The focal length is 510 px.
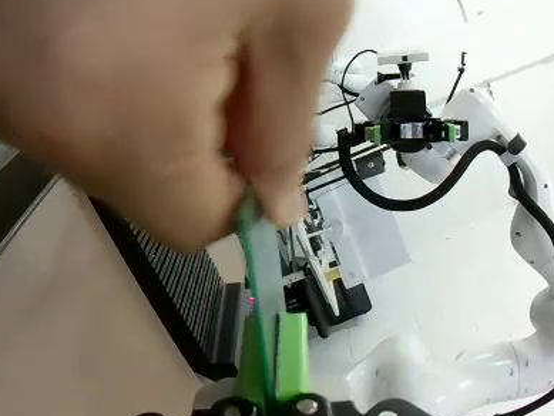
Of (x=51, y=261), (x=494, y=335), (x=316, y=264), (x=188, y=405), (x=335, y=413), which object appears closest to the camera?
(x=335, y=413)

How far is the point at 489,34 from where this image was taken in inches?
157.91

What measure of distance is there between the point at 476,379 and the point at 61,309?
70.7 centimetres

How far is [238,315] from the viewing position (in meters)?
0.653

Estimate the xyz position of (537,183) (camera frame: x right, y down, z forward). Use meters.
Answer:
(0.448, -0.045, 0.807)

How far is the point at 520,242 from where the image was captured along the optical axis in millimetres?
835

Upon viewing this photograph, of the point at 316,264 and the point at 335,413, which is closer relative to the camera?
the point at 335,413

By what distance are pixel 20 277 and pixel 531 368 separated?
0.823m

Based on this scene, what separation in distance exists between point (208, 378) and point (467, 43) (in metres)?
4.213

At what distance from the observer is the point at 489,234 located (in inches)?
173.78

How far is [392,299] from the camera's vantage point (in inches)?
168.97

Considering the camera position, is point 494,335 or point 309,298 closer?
point 309,298

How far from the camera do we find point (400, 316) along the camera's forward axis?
4.098m

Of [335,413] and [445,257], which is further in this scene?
[445,257]

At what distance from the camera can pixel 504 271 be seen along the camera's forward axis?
13.111 ft

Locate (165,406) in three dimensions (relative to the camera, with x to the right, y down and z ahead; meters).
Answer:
(-0.107, 0.192, 0.464)

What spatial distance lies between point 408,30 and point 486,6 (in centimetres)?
73.1

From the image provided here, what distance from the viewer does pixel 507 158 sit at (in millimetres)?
820

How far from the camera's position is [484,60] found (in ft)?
13.516

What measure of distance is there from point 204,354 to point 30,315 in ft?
0.841

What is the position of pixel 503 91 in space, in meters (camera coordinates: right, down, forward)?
(2.025, -1.046, 4.224)

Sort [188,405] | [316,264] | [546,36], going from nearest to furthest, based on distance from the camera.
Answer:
[188,405], [316,264], [546,36]

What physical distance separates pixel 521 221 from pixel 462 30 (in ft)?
12.198
